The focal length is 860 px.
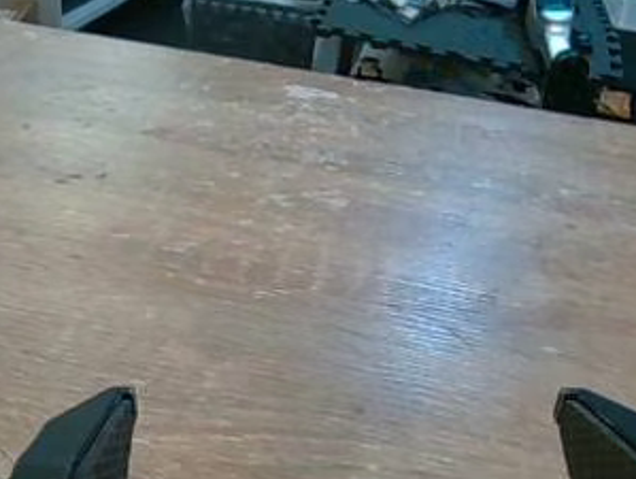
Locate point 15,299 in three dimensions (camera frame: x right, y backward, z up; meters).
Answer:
(-0.102, -0.282, -0.020)

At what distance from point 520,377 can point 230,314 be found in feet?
0.32

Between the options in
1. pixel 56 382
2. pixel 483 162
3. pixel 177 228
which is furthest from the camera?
pixel 483 162

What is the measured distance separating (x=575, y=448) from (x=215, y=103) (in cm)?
38.0

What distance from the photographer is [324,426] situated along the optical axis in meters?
0.25

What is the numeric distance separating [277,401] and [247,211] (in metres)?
0.12

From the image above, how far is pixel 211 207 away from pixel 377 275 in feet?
0.26

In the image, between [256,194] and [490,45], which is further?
[490,45]

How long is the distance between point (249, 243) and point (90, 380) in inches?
4.02

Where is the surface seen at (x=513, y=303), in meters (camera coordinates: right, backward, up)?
(0.071, -0.320, -0.024)

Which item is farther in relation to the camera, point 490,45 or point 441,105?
point 490,45

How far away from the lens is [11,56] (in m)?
0.49

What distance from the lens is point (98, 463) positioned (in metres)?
0.09

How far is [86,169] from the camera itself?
14.82 inches

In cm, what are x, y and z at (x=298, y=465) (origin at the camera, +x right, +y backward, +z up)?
(-0.5, -23.2, -6.2)

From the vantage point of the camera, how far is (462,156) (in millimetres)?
437

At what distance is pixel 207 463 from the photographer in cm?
22.7

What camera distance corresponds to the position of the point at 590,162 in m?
0.45

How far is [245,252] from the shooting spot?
33.0 centimetres

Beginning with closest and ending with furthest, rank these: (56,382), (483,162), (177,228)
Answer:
(56,382) → (177,228) → (483,162)

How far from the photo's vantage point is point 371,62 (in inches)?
64.16

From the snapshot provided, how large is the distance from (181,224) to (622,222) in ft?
0.64

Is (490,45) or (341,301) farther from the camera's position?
(490,45)
